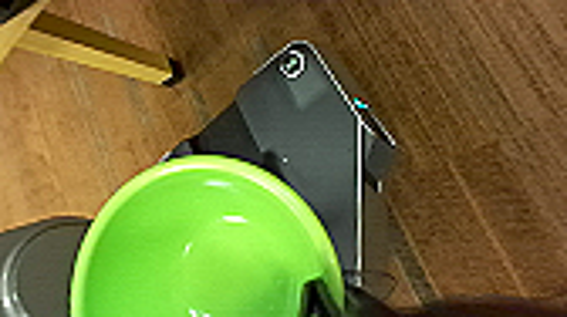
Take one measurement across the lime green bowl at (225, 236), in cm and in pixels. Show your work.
True span ~ 12.7 cm
Edge pixels: (86, 236), (325, 236)
Apparent span = 325 - 86 = 239 px
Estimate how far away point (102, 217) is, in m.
0.163
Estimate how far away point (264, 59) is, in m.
1.004
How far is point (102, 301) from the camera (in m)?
0.160
